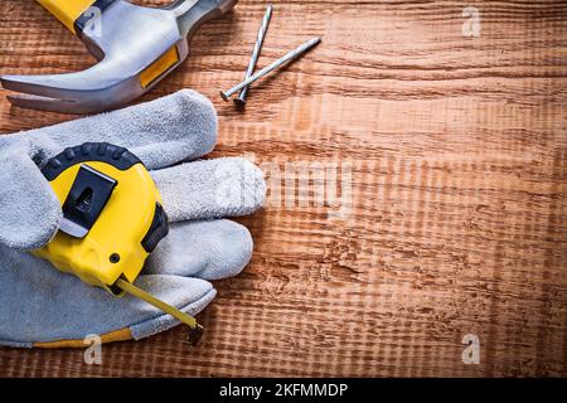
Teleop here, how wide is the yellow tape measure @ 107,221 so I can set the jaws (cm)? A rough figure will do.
7 cm.
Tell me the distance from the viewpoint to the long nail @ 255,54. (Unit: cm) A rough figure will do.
68 cm.
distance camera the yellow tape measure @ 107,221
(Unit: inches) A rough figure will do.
24 in.
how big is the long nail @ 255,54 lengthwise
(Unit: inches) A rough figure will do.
2 in.
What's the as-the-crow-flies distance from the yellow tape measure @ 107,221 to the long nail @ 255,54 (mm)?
137 mm.
